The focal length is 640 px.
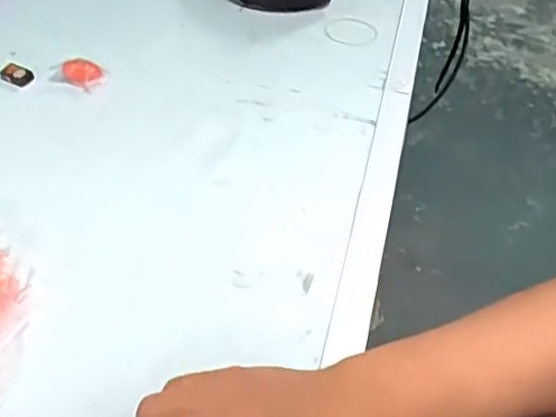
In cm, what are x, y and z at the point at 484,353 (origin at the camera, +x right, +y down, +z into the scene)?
(11.0, 7.7, 34.4)

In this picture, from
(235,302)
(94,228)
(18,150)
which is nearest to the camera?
(235,302)

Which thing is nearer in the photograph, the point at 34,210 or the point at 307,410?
the point at 307,410

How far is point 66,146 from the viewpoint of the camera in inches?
20.91

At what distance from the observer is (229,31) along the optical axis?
0.65 metres

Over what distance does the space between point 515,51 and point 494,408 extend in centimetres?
173.5

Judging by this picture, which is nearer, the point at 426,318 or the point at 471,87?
the point at 426,318

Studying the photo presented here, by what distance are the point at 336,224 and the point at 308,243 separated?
0.03 meters

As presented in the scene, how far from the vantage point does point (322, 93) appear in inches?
22.38

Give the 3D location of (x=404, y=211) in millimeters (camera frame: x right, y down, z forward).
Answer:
(268, 6, 1371)

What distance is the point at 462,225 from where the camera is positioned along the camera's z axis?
135.2 cm

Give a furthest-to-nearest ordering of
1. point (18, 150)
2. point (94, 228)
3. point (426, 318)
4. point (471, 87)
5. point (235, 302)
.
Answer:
point (471, 87)
point (426, 318)
point (18, 150)
point (94, 228)
point (235, 302)

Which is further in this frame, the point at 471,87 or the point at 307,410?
the point at 471,87

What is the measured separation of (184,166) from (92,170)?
73 mm

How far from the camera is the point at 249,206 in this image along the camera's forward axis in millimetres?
476

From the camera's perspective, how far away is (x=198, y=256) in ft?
1.50

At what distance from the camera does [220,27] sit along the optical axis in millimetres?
648

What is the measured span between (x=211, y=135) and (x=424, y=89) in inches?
50.66

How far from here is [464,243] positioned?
4.294 feet

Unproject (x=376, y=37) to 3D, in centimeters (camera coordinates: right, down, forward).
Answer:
(9.7, -17.0, 63.5)

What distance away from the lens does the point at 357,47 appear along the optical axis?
619 mm

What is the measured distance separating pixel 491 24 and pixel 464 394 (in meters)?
1.85

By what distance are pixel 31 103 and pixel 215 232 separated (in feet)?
0.75
